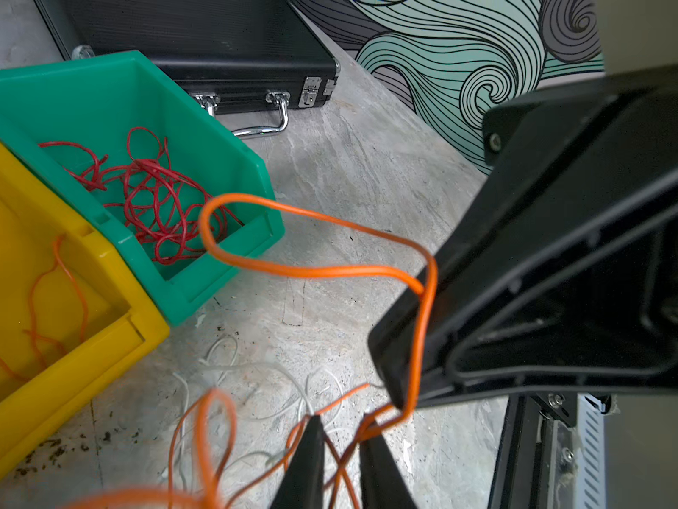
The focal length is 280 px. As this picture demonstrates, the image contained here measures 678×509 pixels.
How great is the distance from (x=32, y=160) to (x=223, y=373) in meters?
0.170

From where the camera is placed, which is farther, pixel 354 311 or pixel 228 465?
pixel 354 311

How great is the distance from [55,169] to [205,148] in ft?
0.346

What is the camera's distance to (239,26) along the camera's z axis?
353 millimetres

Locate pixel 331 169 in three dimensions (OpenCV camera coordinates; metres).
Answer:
(-0.011, -0.106, 0.389)

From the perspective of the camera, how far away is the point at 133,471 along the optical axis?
0.174 metres

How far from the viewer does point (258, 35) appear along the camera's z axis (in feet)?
1.176

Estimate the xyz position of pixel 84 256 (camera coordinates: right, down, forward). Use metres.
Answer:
(-0.147, 0.001, 0.166)

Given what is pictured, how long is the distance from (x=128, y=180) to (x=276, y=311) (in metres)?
0.172

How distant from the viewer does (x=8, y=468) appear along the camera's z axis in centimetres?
13.7

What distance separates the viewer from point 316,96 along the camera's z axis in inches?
16.23

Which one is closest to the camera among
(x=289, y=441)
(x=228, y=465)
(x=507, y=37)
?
(x=228, y=465)

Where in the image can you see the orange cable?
(318,272)

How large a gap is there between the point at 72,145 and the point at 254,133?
17.5 cm

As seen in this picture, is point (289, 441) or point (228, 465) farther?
point (289, 441)

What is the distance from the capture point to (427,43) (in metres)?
0.563

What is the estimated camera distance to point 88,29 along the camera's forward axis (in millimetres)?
253

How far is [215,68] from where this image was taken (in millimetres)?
305
